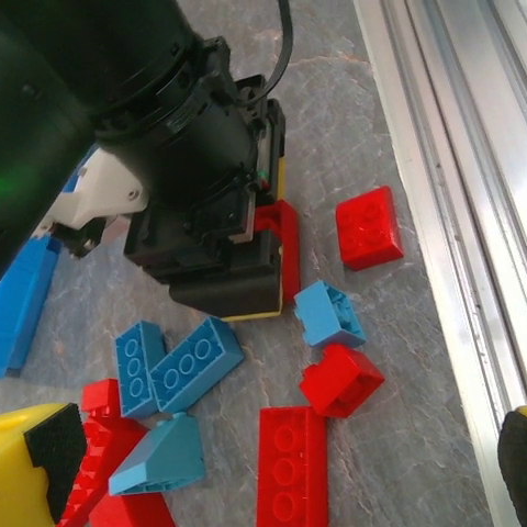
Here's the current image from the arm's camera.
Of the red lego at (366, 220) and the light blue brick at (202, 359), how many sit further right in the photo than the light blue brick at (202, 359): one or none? One
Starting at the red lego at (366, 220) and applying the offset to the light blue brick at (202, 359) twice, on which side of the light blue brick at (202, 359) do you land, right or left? Left
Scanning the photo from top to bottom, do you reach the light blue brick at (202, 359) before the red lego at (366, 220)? No
